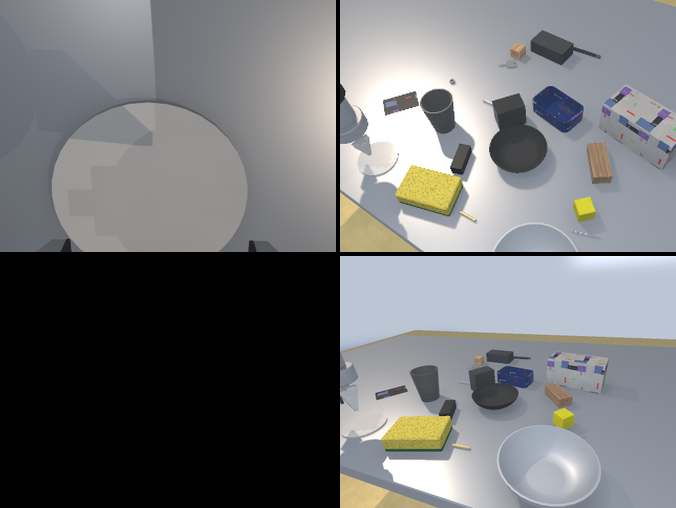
Input: Tell me the distance from the viewpoint to the coaster at 149,181. I need it in millimeters. Number only.
Output: 174
Input: distance the coaster at 149,181 and the spot at pixel 121,77
I need it in millimeters. Number only.
Output: 49
Input: Estimate, in the real 3D scene, the distance from the spot at pixel 330,153 to the spot at pixel 118,23. I need it in millimeters. Number only.
Output: 111
Input: nearer the camera? the spot at pixel 118,23 or the spot at pixel 283,202
Output: spot at pixel 118,23
Input: Tell me how far into the scene the spot at pixel 154,61 sits, measured from the camera. I need it in millimeters. Number only.
Output: 160
Input: The spot at pixel 121,77 — depth, in millimeters? Number only.
Output: 162
